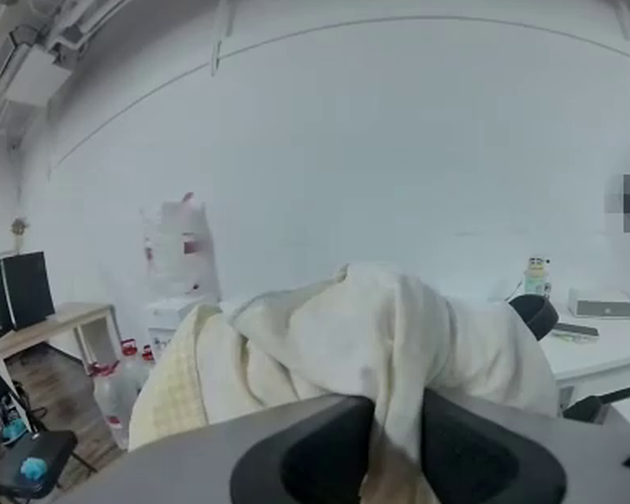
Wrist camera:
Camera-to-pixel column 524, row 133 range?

30.9 in from the camera.

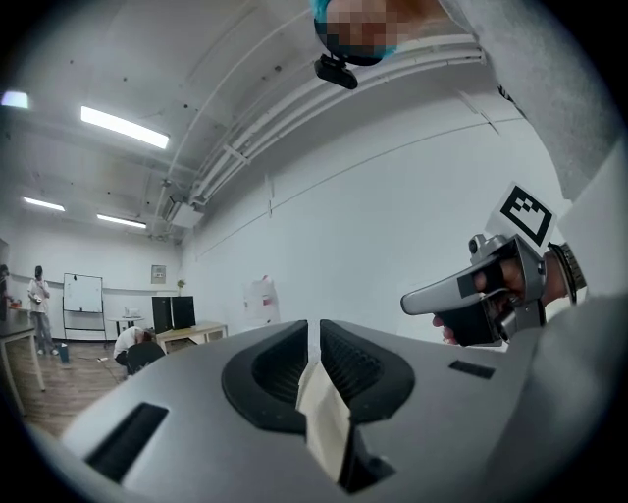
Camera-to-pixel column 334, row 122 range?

57.3 in from the camera.

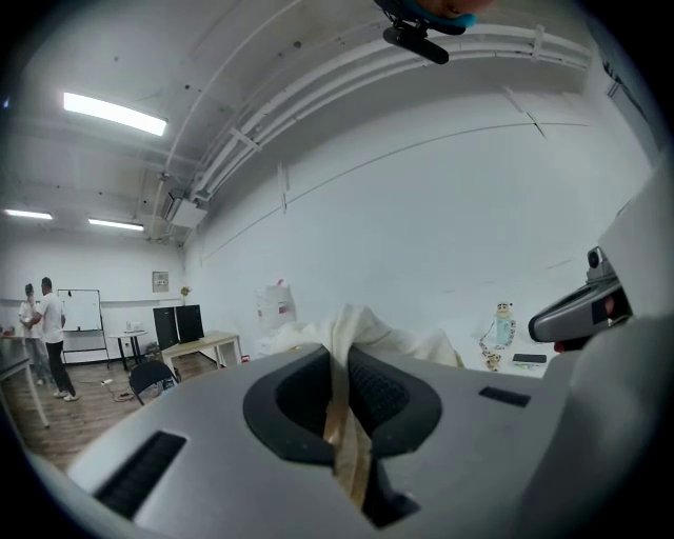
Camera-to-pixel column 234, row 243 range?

80.6 in from the camera.

